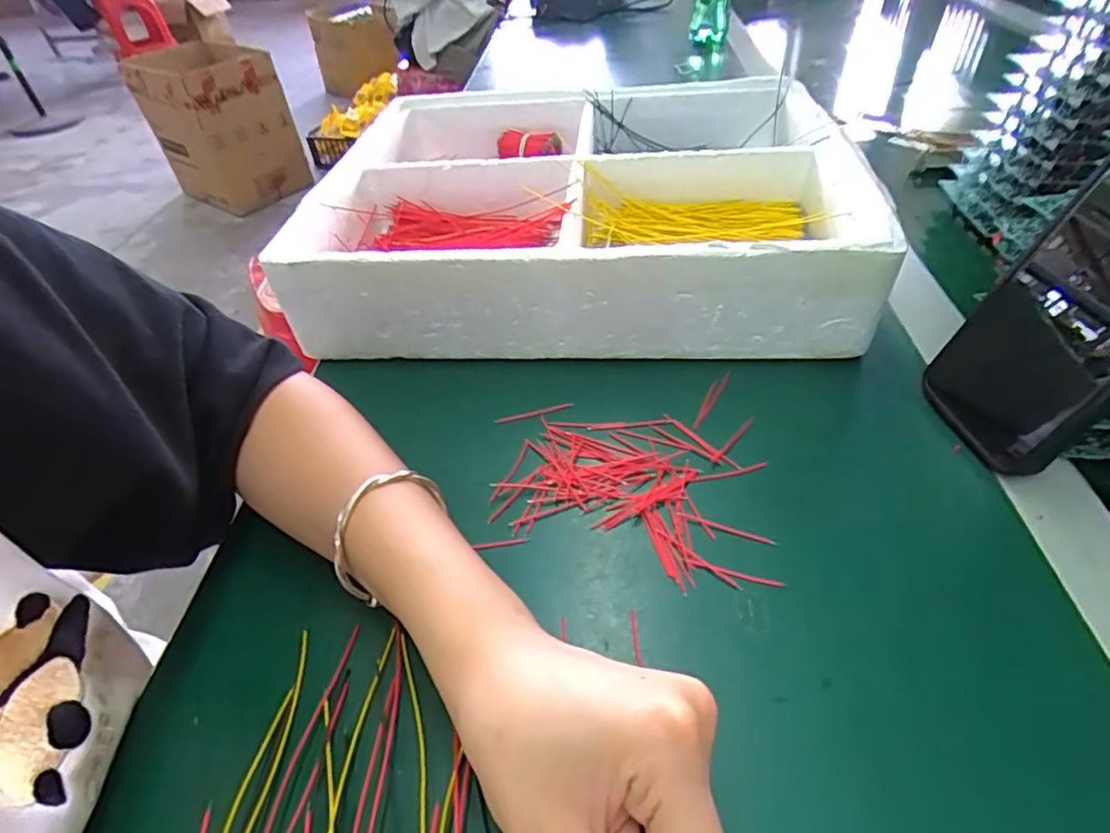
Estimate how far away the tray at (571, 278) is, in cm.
47.6
